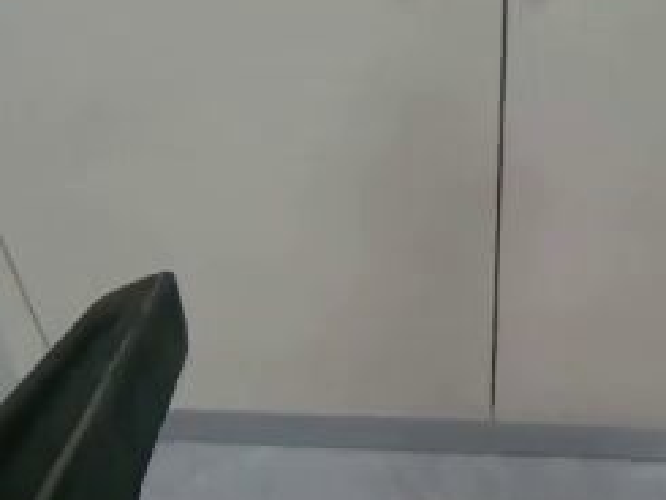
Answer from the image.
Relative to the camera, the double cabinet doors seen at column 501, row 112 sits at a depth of 62.4 cm.
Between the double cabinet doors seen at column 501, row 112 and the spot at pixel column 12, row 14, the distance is 33.7 cm.
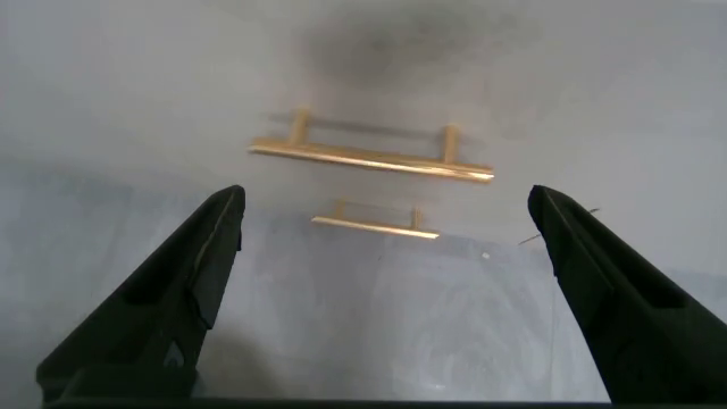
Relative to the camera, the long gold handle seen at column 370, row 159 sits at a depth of 24.7 cm.
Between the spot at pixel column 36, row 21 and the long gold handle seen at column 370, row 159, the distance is 20.1 cm.
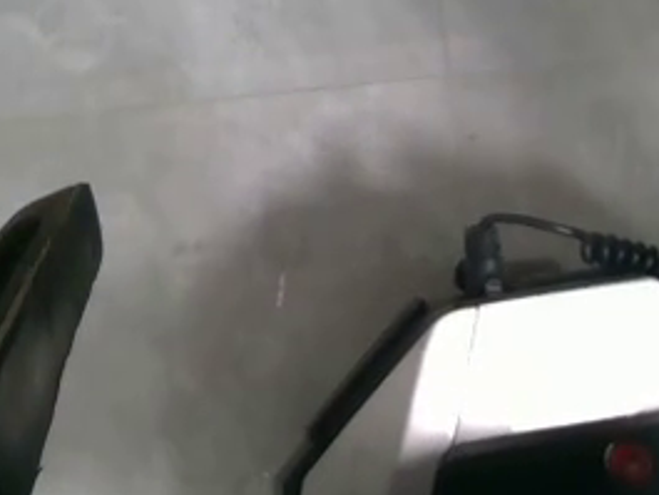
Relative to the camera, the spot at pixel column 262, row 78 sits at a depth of 76.6 cm.
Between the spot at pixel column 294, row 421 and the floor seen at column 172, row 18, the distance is 39.6 cm.
